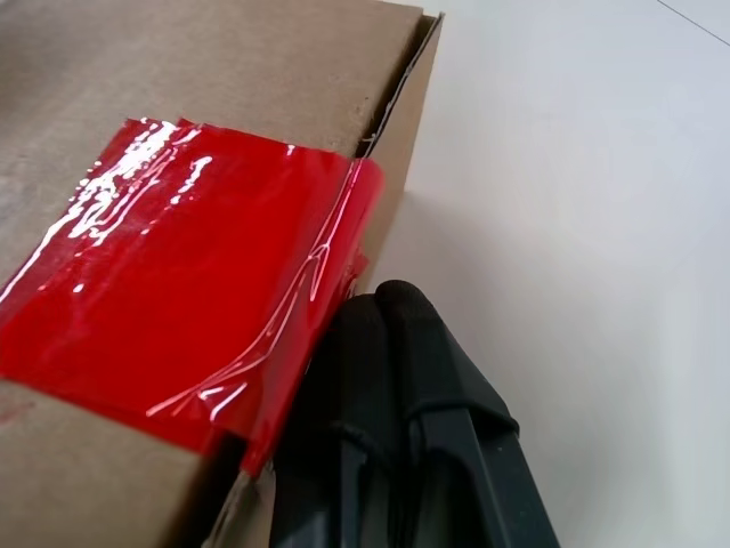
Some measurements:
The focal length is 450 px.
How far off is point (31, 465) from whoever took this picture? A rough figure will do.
Around 5 centimeters.
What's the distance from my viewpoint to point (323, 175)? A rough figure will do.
It's about 7 centimeters away.
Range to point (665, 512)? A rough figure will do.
It's roughly 10 centimeters from the lens.
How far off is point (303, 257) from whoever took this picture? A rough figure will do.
That's 6 centimeters.
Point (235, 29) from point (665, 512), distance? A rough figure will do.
Best guess: 14 centimeters.
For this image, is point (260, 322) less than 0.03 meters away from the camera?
no
